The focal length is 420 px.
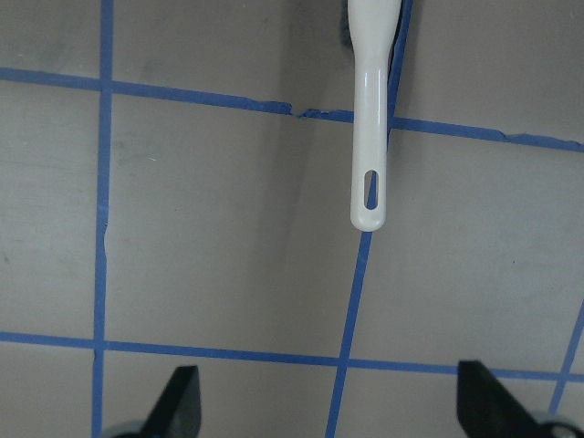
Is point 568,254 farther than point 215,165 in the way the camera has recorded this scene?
Yes

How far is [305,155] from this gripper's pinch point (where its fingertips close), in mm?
239

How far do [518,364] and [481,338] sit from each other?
0.055m

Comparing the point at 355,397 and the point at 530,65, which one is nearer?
the point at 530,65

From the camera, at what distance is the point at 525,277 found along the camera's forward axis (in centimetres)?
41.4

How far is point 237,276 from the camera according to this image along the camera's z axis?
1.295ft

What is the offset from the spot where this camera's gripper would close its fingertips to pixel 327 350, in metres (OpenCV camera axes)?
(0.021, 0.072, 0.260)

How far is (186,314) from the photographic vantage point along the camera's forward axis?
1.317ft

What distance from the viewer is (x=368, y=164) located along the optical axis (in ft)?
0.953

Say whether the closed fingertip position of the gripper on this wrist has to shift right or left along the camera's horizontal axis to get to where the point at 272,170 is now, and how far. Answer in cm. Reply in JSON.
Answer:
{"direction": "left", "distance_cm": 3.0}

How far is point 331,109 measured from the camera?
0.362 metres

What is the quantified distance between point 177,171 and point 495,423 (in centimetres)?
31.0

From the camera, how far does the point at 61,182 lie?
0.363m

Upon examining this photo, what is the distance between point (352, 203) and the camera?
0.297 meters

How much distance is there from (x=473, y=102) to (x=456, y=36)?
0.057 metres

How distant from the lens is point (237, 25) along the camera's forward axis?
0.340 m

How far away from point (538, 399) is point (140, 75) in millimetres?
509

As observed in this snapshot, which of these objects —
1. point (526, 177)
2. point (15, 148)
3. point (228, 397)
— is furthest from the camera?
point (228, 397)

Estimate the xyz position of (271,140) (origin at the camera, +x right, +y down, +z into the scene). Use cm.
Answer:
(-1.9, -6.9, 36.5)

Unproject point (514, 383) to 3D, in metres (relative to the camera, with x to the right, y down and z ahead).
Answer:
(0.233, 0.172, 0.445)

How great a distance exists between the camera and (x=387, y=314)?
0.415m

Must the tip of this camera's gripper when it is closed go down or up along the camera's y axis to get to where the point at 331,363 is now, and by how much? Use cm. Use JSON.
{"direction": "down", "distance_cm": 8.6}

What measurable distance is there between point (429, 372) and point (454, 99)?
0.888 feet

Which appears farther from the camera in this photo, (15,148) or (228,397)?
(228,397)

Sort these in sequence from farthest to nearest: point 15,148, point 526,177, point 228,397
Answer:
1. point 228,397
2. point 526,177
3. point 15,148

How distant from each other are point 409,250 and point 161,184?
0.767 feet

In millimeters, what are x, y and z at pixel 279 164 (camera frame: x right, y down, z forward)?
(-12, -49, 371)
